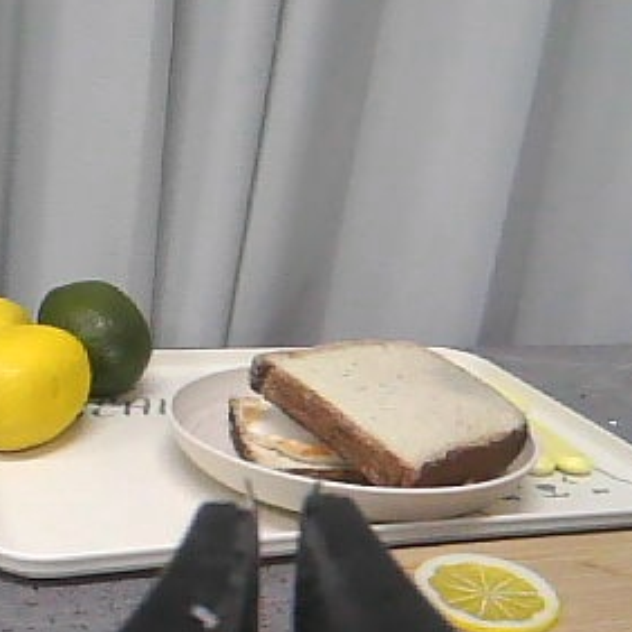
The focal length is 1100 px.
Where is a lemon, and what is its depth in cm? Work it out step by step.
Pixel: (19, 384)
Edges: (9, 325), (27, 447)
Size in the image = √((27 - 9)² + (447 - 325)²) = 123 px
Actual size ≈ 6.4 cm
Depth = focal length × actual size / size in the image = 1100 × 6.4 / 123 = 57.2 cm
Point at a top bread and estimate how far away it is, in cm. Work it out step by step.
Pixel: (393, 406)
Edges: (303, 350), (494, 476)
Size in the image = √((494 - 303)² + (476 - 350)²) = 229 px
Actual size ≈ 11.4 cm
Depth = focal length × actual size / size in the image = 1100 × 11.4 / 229 = 54.8 cm
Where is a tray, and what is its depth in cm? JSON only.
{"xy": [104, 498], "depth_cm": 52.6}
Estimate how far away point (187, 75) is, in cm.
75.1
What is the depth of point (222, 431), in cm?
60.9
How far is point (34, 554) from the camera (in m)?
0.45
